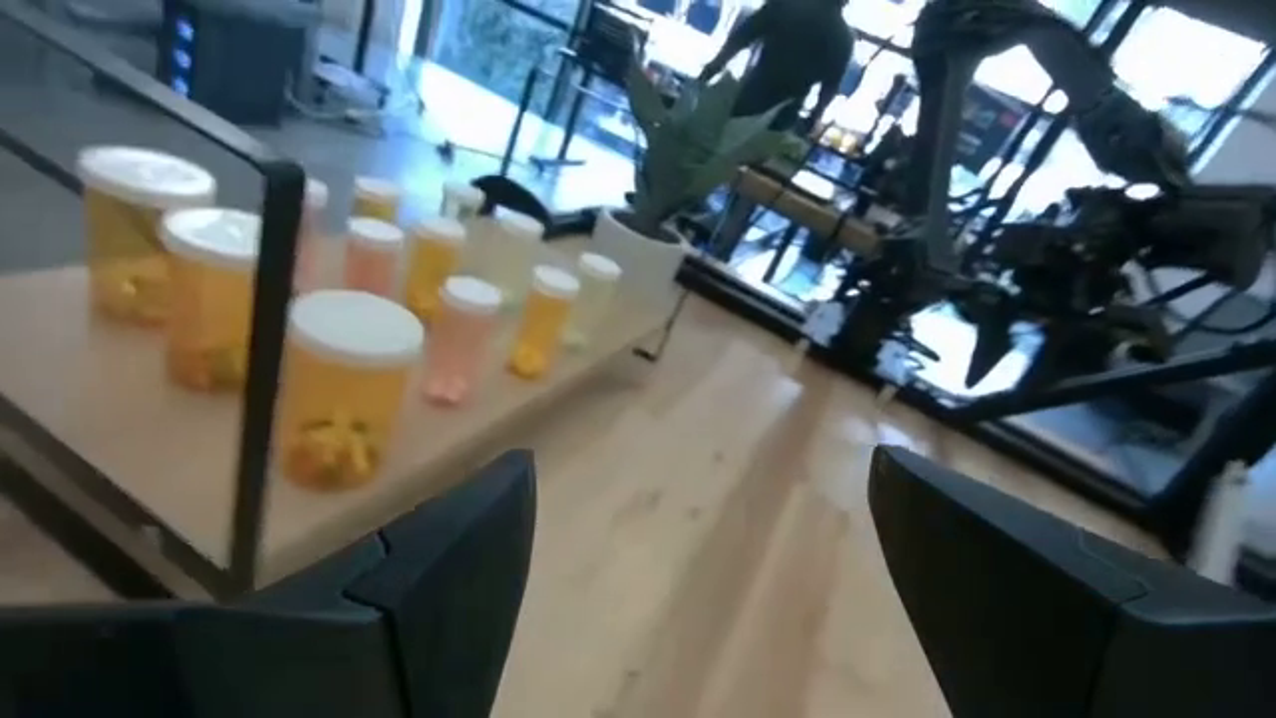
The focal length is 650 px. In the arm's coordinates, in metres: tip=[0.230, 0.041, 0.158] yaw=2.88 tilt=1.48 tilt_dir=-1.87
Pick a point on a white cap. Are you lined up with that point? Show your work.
White cap: pixel (140, 176)
Spot straight below the gripper: below the picture
Offset right in the picture ≈ -0.209 m
Offset up in the picture ≈ 0.178 m
Picture right, in the arm's axes = (cos(yaw), sin(yaw)) = (cos(2.88), sin(2.88)) = (-0.966, 0.259)
Picture up, in the arm's axes = (-sin(yaw), cos(yaw)) = (-0.259, -0.966)
Move = offset right × picture right + offset up × picture up = -0.209 × (-0.966, 0.259) + 0.178 × (-0.259, -0.966) = (0.156, -0.226) m
Goal = tip + move = (0.230, 0.041) + (0.156, -0.226) = (0.386, -0.185) m
Length of the move = √(0.156² + (-0.226)²) = 0.275 m
Lined up (within 0.02 m)? 0.275 ≥ 0.02, so no
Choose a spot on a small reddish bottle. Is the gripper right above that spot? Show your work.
Small reddish bottle: pixel (463, 326)
Spot straight below the gripper: below the picture
Offset right in the picture ≈ -0.068 m
Offset up in the picture ≈ 0.187 m
Picture right, in the arm's axes = (cos(yaw), sin(yaw)) = (cos(2.88), sin(2.88)) = (-0.966, 0.259)
Picture up, in the arm's axes = (-sin(yaw), cos(yaw)) = (-0.259, -0.966)
Move = offset right × picture right + offset up × picture up = -0.068 × (-0.966, 0.259) + 0.187 × (-0.259, -0.966) = (0.017, -0.198) m
Goal = tip + move = (0.230, 0.041) + (0.017, -0.198) = (0.247, -0.157) m
Length of the move = √(0.017² + (-0.198)²) = 0.199 m
Lined up (within 0.02 m)? 0.199 ≥ 0.02, so no
